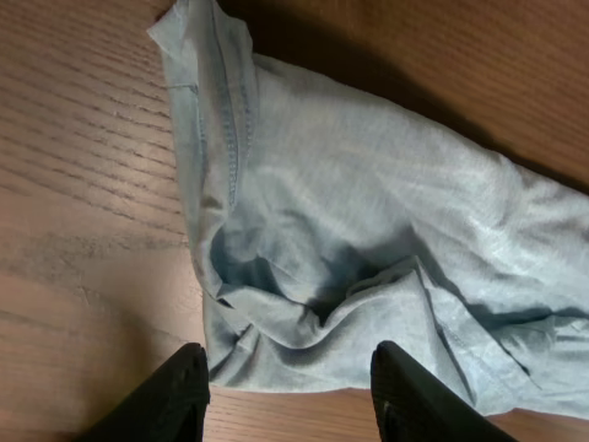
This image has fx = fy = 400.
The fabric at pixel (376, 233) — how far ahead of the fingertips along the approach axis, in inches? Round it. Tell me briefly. About 4 inches, forward only.
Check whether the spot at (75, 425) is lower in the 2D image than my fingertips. Yes.
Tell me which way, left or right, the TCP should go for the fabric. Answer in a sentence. For the fabric, it's right.
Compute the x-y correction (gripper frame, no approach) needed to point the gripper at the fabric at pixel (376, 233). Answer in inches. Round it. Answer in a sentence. It's 2 inches right and 1 inch down in the gripper's frame.
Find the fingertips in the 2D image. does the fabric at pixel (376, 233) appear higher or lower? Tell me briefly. The fabric at pixel (376, 233) is higher in the 2D image.
